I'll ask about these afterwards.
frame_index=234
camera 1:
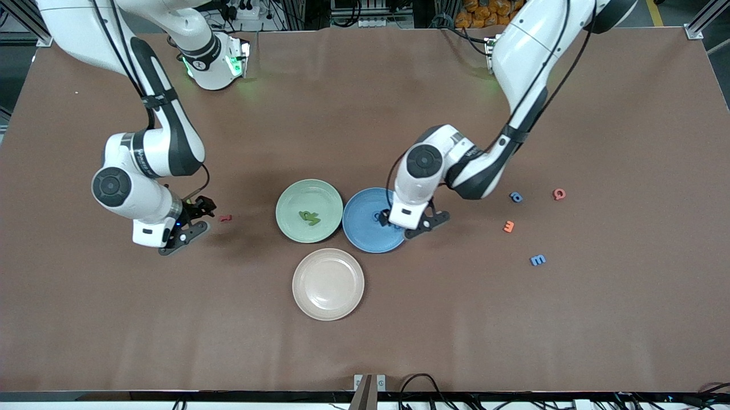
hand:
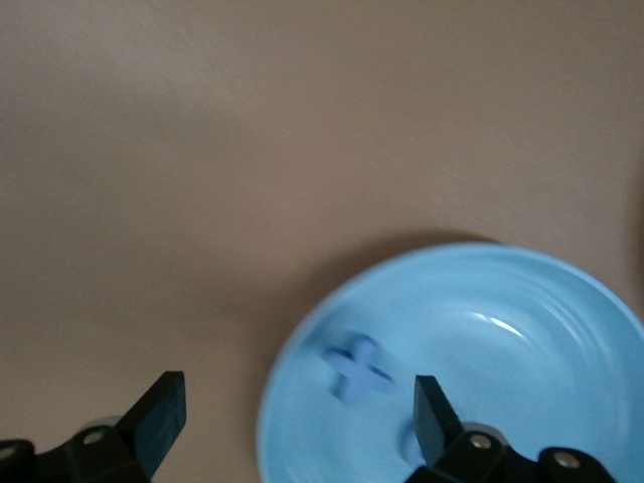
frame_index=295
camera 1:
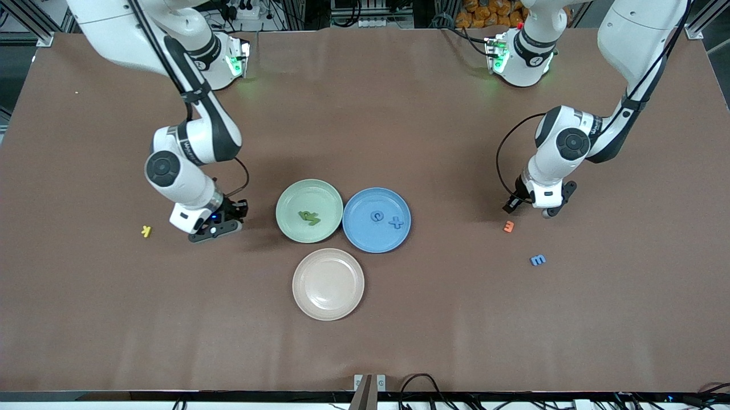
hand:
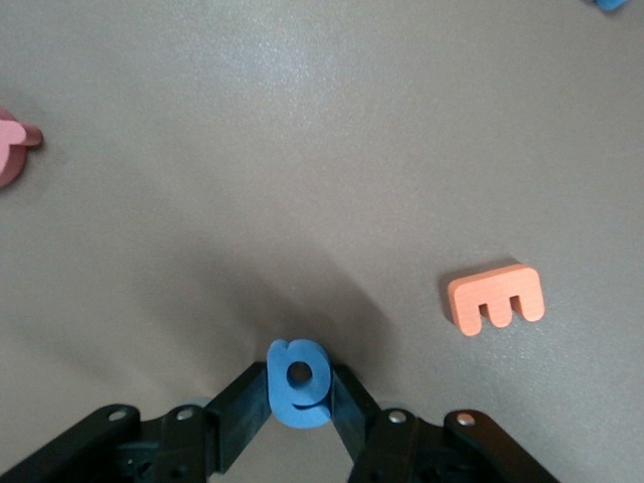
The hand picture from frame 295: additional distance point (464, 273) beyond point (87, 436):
5 cm
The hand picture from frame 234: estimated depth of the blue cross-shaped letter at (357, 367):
20 cm
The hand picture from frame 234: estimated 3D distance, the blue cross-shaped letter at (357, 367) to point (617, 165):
17 cm
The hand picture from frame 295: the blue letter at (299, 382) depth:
15 cm
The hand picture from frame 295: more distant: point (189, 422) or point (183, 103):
point (183, 103)
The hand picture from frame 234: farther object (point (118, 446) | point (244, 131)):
point (244, 131)
